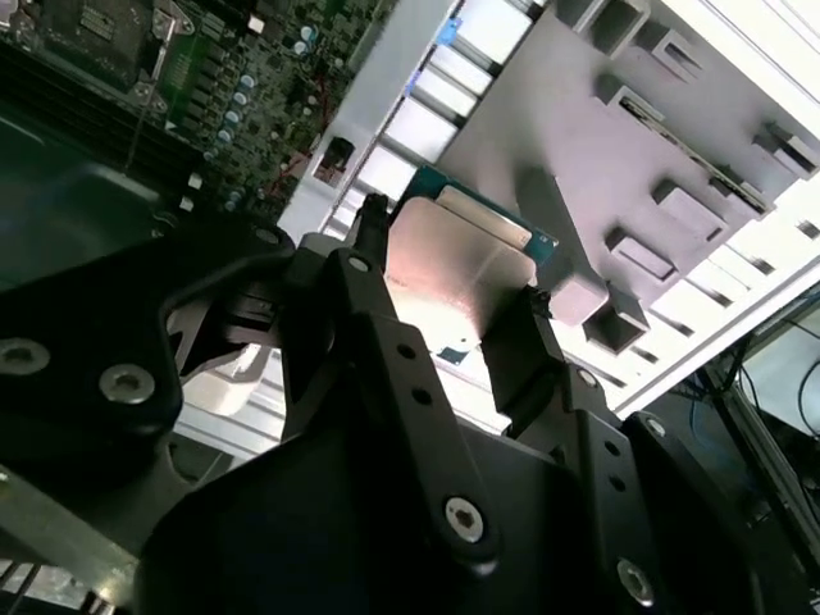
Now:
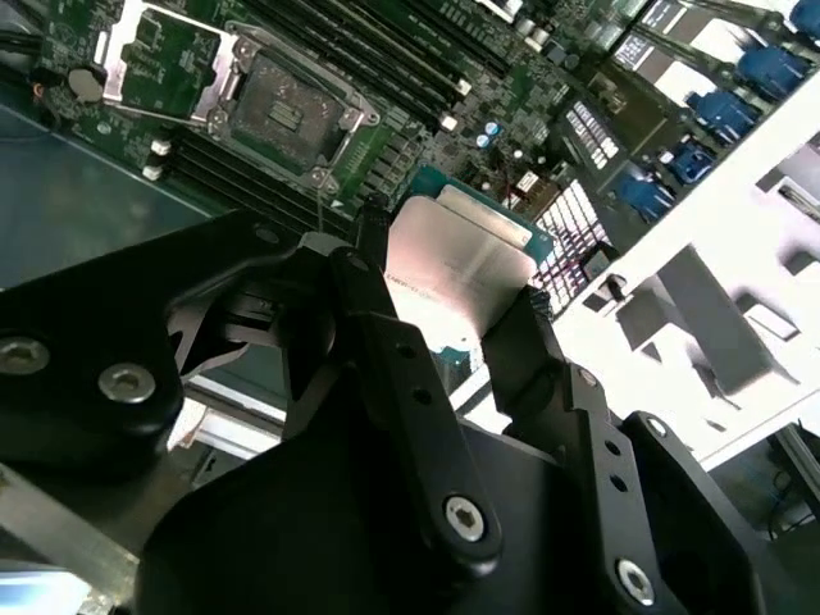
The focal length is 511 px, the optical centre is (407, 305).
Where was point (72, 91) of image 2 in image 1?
out of view
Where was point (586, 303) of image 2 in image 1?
[318, 175]
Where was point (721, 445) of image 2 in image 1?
[622, 401]
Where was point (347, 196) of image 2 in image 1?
[180, 117]
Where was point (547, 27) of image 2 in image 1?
out of view
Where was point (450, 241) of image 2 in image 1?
moved
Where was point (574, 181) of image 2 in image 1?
hidden
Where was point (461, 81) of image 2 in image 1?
out of view
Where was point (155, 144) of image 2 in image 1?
out of view
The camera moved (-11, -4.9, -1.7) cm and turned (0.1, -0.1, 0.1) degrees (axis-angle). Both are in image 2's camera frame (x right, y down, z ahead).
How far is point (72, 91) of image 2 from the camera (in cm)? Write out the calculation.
Match in image 1: out of view, so can't triangulate
Estimated depth ~ 31.7 cm
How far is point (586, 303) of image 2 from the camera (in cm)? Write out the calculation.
Match in image 1: (318, 175)
Lens distortion: small
Without the rotation = (318, 175) rotated by (-0.1, 0.1, -0.1) degrees = (319, 176)
Shift in x = 319 - 586 = -267 px
Pixels from centre = 319 - 407 = -88 px
Depth = (focal length * move right - pixels from centre * move ahead) / shift = (511 * (-11) - (-88) * (-1.7)) / (-267) = (-5621 - 149.6) / (-267) = -5770.6 / (-267) = 21.6 cm
